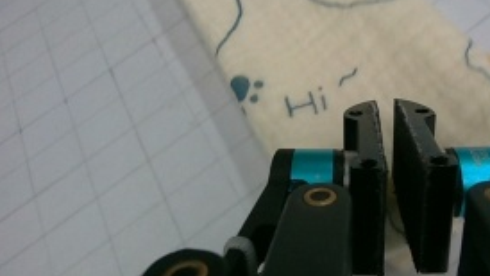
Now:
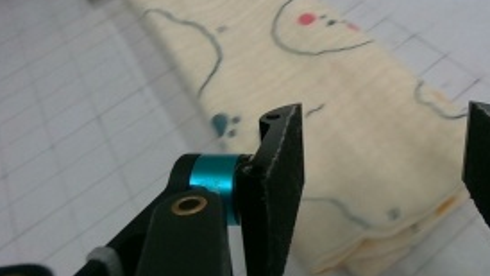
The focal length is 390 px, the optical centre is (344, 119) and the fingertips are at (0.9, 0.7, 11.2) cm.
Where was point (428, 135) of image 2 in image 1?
[479, 107]
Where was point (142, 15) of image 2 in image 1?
out of view
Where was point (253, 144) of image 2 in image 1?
[277, 113]
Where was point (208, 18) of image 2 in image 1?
out of view
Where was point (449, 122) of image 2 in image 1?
out of view
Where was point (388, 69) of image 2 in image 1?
[432, 25]
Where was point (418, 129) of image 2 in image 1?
[467, 100]
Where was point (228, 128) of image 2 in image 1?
[249, 92]
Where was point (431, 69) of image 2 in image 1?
[480, 25]
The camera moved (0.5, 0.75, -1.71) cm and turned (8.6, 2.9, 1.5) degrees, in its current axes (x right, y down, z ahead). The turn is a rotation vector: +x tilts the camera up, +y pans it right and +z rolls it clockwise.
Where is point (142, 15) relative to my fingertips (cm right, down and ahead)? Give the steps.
Same point in image 1: out of view, so can't triangulate
Depth by eye ≈ 21.2 cm
Right of the camera = (x - centre x) · depth / focal length = (142 - 344) · 21.2 / 390 = -11.0 cm
Down from the camera = (y - centre y) · depth / focal length = (15 - 119) · 21.2 / 390 = -5.7 cm
Offset = (right, down, depth) - fingertips = (-11.0, -5.7, 21.2) - (0.9, 0.7, 11.2) = (-11.9, -6.4, 10.0) cm
Between the fingers? no
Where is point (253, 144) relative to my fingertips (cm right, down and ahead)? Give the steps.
Same point in image 1: (277, 113)
Lens distortion: small
Corrected for the turn = (277, 113) rotated by (-8.6, -2.9, -1.5) degrees = (256, 174)
Shift in y = 174 - 144 = 30 px
Pixels from centre = 174 - 119 = 55 px
Depth = (focal length · move down - pixels from centre · move ahead) / shift = (390 · 0.75 - 55 · (-1.71)) / 30 = (292.5 - (-94.05)) / 30 = 386.55 / 30 = 12.9 cm
Right of the camera = (x - centre x) · depth / focal length = (253 - 344) · 12.9 / 390 = -3.0 cm
Down from the camera = (y - centre y) · depth / focal length = (144 - 119) · 12.9 / 390 = 0.8 cm
Offset = (right, down, depth) - fingertips = (-3.0, 0.8, 12.9) - (0.9, 0.7, 11.2) = (-3.9, 0.1, 1.7) cm
Between the fingers? no
